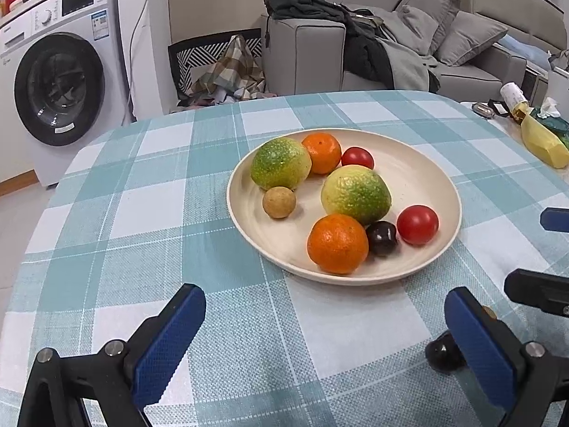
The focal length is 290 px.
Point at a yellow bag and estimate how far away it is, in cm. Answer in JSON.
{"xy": [544, 141], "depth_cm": 51.2}
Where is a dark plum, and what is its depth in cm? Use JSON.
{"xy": [381, 238], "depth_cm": 19.9}
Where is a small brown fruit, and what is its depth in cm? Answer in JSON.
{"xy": [279, 202], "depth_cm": 22.1}
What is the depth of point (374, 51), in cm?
95.1
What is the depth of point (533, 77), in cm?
120.2
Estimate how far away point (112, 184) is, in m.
0.265
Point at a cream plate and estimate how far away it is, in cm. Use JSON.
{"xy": [431, 190], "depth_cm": 26.2}
